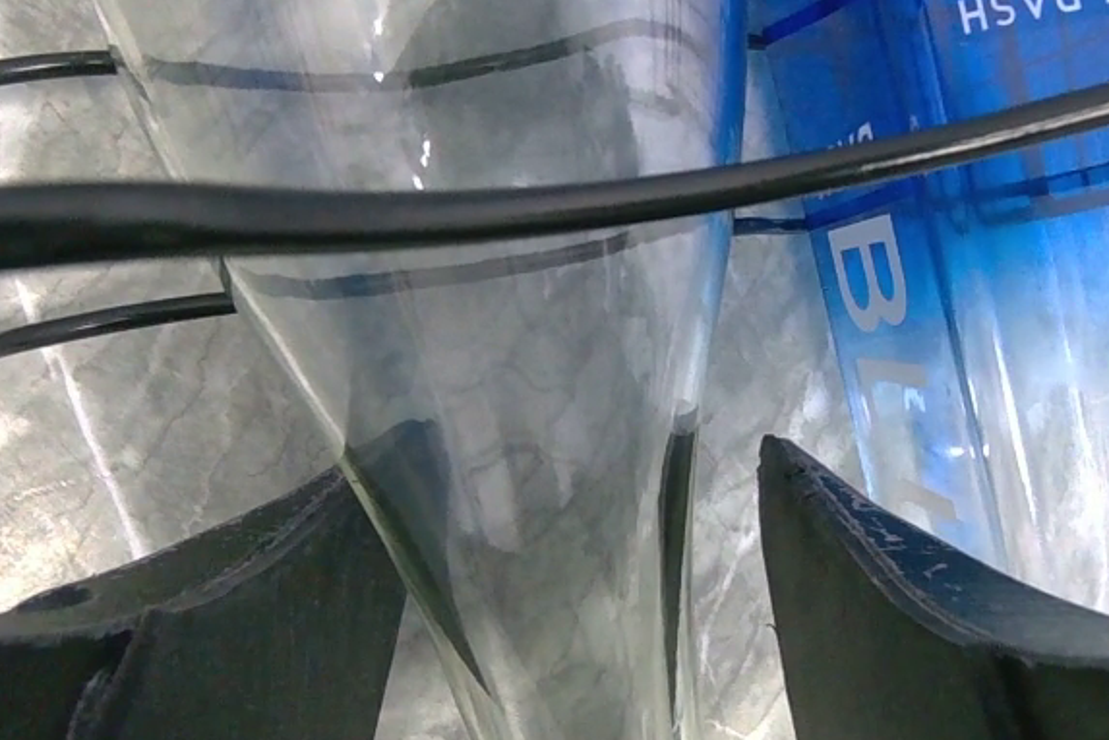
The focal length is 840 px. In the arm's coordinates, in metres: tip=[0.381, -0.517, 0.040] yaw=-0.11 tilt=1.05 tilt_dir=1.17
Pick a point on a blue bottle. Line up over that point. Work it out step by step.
Blue bottle: pixel (1069, 314)
Spot straight below the gripper: (552, 449)
Gap right in the picture ≈ 0.056 m
Gap up in the picture ≈ 0.022 m
Picture right, in the arm's axes = (cos(yaw), sin(yaw)) = (cos(-0.11), sin(-0.11)) = (0.994, -0.110)
Picture up, in the arm's axes = (-sin(yaw), cos(yaw)) = (0.110, 0.994)
Move = gap right × picture right + gap up × picture up = 0.056 × (0.994, -0.110) + 0.022 × (0.110, 0.994) = (0.058, 0.016) m
New position = tip + move = (0.381, -0.517) + (0.058, 0.016) = (0.439, -0.501) m
Distance to move = √(0.058² + 0.016²) = 0.060 m
Lined up to begin with (within 0.02 m)? 0.060 ≥ 0.02, so no
